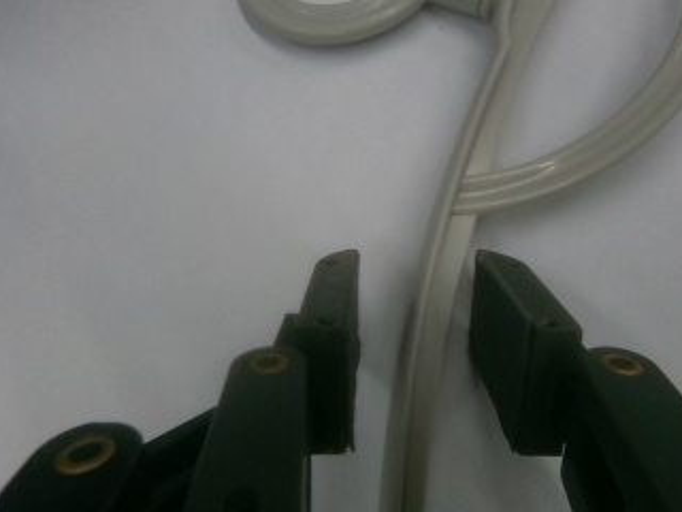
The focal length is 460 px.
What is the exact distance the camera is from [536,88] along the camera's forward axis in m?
0.12

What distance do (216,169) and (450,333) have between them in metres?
0.07

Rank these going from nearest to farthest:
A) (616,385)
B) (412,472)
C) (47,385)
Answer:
1. (616,385)
2. (412,472)
3. (47,385)

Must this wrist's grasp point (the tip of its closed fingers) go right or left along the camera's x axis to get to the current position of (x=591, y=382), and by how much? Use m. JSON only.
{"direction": "right", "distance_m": 0.018}

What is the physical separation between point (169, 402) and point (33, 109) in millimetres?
97

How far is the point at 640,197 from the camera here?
10.5cm

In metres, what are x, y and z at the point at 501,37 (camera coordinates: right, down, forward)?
(0.041, -0.056, 0.115)

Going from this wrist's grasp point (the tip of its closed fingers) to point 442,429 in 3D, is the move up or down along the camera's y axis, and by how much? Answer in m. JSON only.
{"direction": "down", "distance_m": 0.030}

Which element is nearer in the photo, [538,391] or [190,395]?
[538,391]

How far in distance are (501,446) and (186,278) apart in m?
0.09

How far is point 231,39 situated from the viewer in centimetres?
13.7

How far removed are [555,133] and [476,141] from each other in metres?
0.02

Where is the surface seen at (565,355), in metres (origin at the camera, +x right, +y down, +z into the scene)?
(0.034, 0.015, 0.067)

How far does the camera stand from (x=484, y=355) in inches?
3.27

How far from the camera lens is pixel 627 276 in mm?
101

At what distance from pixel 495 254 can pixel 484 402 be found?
3.5 centimetres

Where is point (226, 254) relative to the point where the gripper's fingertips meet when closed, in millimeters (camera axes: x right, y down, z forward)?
(-46, -9, 9)

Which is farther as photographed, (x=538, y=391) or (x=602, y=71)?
(x=602, y=71)

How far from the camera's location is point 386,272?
0.367 ft

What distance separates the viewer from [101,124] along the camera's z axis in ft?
0.45

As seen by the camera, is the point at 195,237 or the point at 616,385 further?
the point at 195,237

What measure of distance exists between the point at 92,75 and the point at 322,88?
71 mm

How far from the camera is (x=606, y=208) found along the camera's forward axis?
0.346 feet

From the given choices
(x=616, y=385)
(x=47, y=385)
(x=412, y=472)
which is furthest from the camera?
(x=47, y=385)

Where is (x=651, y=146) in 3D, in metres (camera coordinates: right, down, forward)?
(0.076, -0.027, 0.107)

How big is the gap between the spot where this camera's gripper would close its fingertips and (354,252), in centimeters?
1.6

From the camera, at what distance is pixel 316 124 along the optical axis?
125 mm
